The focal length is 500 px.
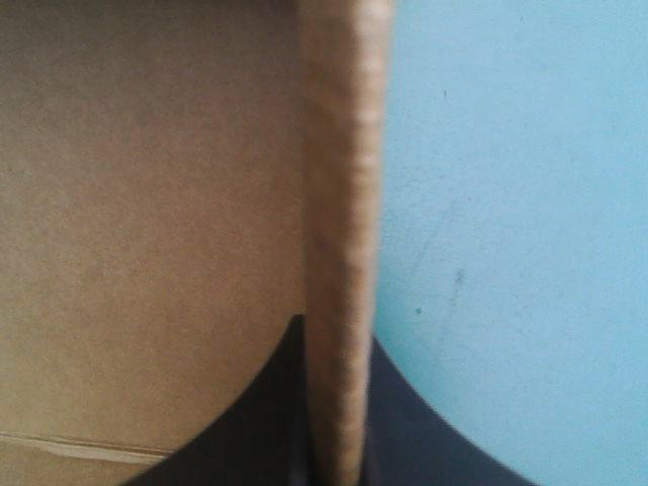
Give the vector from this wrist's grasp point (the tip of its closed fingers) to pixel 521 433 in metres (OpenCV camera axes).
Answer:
(0.129, 0.108, 0.208)

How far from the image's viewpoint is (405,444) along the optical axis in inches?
2.71

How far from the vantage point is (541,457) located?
32.6 centimetres

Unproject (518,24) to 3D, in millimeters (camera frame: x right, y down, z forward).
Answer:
(156, -155, 402)

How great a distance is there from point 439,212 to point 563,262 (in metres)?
0.09

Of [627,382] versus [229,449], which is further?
[627,382]

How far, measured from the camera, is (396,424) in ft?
0.25

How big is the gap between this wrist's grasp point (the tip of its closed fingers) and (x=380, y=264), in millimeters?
250

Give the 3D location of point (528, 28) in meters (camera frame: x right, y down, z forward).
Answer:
(0.163, -0.151, 0.400)

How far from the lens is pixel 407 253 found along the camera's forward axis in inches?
14.53

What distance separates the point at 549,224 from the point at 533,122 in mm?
80

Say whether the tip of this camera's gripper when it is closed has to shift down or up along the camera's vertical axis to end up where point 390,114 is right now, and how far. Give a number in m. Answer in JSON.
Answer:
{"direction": "up", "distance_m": 0.115}

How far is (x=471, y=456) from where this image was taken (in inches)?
2.65

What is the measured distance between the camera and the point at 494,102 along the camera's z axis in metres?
0.39

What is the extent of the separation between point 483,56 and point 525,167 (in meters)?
0.10

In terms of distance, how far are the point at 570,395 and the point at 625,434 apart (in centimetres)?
3.9

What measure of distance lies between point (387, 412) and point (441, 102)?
348 millimetres

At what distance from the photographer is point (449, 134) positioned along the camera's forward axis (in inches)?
15.25

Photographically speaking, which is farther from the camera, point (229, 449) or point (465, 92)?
point (465, 92)

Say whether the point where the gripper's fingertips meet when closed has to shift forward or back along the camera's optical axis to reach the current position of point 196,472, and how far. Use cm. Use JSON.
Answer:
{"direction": "back", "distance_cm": 6.2}

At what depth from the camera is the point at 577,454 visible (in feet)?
1.06

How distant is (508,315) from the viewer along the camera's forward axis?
0.35 metres

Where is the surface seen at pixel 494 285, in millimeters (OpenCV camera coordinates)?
(122, 47, 357)

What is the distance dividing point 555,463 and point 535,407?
35 mm
